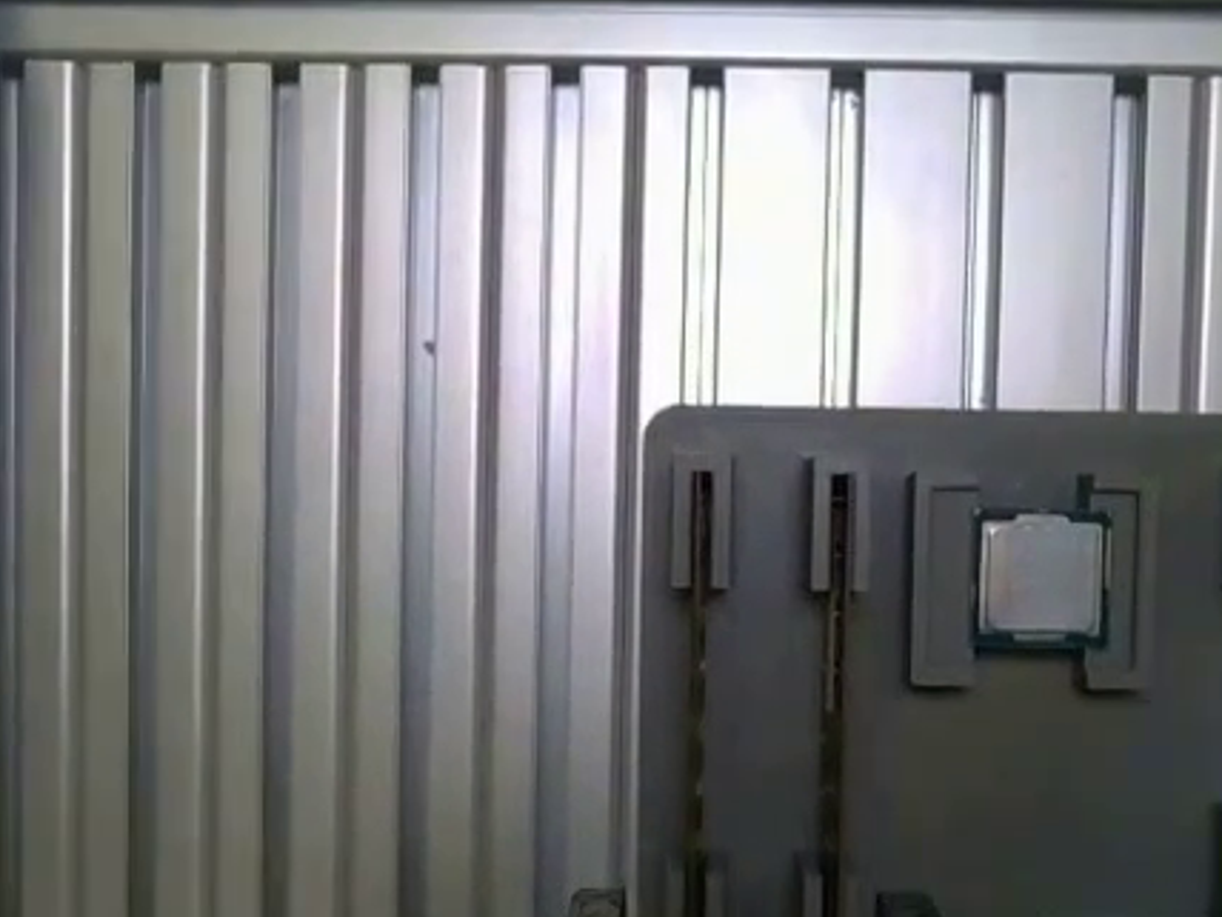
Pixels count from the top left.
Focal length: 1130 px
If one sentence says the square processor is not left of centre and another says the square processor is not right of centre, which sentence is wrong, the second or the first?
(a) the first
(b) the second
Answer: b
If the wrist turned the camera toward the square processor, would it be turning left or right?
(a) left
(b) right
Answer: b
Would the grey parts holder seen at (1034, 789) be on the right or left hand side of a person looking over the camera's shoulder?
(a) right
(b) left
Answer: a
